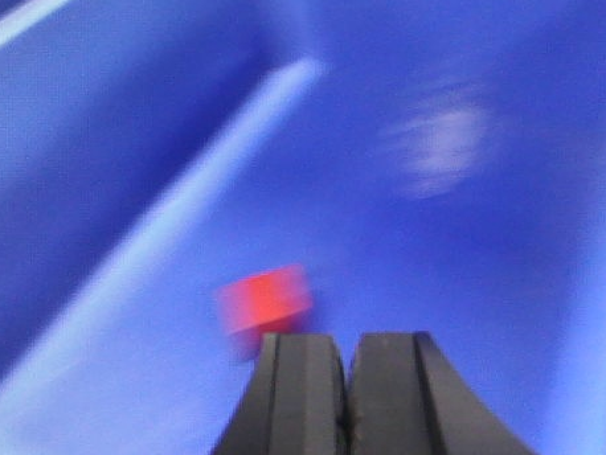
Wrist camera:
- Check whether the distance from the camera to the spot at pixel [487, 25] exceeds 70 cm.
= nope
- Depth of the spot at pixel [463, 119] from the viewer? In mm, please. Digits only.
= 577
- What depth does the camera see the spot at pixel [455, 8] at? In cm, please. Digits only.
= 52.2
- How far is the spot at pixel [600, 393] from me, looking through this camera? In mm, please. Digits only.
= 222
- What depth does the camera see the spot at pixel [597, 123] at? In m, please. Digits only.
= 0.537
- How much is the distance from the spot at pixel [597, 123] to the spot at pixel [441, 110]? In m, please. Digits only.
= 0.133
